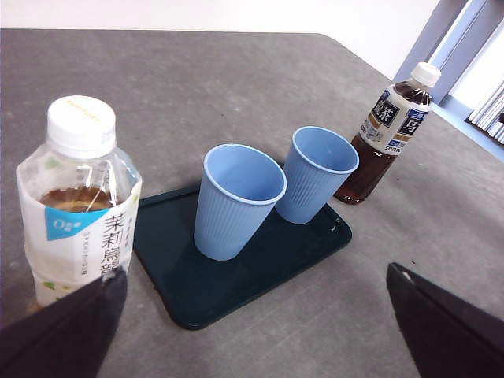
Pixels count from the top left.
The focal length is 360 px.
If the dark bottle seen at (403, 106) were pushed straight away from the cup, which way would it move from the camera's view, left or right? right
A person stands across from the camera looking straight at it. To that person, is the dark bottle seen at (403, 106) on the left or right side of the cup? left
